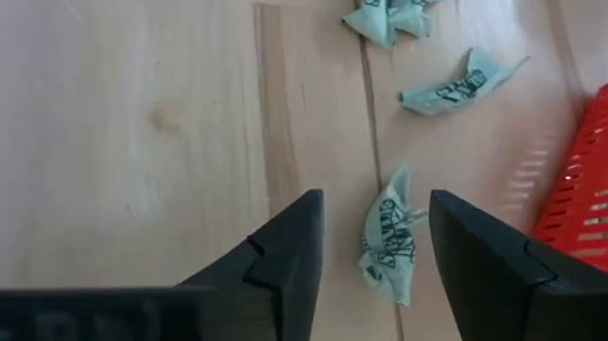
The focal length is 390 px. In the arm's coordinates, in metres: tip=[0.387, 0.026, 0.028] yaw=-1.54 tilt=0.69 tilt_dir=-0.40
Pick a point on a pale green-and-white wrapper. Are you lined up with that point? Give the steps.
Pale green-and-white wrapper: pixel (387, 264)
Going straight down, the gripper lands at: (341, 219)
Error right in the picture: about 0.013 m
Error up in the picture: about -0.016 m
Picture right, in the arm's axes = (cos(yaw), sin(yaw)) = (cos(-1.54), sin(-1.54)) = (0.031, -1.000)
Picture up, in the arm's axes = (-sin(yaw), cos(yaw)) = (1.000, 0.031)
Move = error right * picture right + error up * picture up = 0.013 * (0.031, -1.000) + (-0.016) * (1.000, 0.031) = (-0.016, -0.013) m
Goal = tip + move = (0.387, 0.026) + (-0.016, -0.013) = (0.371, 0.013) m
Distance to move = sqrt((-0.016)^2 + (-0.013)^2) = 0.021 m
Lined up (within 0.02 m)? 0.021 >= 0.02, so no
